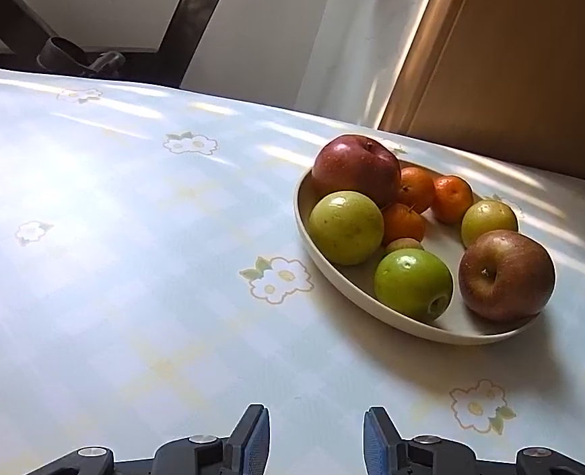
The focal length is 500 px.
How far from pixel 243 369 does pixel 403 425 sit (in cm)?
9.1

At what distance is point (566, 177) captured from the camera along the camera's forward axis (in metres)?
0.62

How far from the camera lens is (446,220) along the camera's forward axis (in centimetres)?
40.3

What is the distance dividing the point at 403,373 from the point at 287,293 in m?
0.09

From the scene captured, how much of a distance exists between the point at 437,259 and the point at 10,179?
301mm

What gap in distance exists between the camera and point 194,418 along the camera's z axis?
0.23 m

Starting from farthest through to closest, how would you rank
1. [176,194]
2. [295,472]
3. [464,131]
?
[464,131] → [176,194] → [295,472]

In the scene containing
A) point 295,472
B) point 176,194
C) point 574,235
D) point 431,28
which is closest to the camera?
point 295,472

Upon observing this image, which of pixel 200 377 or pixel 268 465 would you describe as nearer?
pixel 268 465

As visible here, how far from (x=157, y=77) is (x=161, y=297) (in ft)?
2.14

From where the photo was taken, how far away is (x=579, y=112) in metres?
0.58

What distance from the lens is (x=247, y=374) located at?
0.838 ft

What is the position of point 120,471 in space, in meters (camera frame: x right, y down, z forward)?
(-0.037, 0.048, 0.093)

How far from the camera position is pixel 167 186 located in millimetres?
365

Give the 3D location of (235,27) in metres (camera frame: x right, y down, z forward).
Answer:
(-0.130, -0.476, 1.063)

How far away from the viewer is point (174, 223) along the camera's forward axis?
334 millimetres

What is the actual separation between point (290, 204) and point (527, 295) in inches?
7.26

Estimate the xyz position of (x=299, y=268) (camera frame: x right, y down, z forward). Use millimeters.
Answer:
(5, 20, 330)

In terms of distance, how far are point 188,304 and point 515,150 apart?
1.691ft

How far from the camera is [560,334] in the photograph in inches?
13.63

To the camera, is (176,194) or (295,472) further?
(176,194)

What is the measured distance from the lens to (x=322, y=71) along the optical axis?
1011 millimetres

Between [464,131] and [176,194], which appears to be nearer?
[176,194]
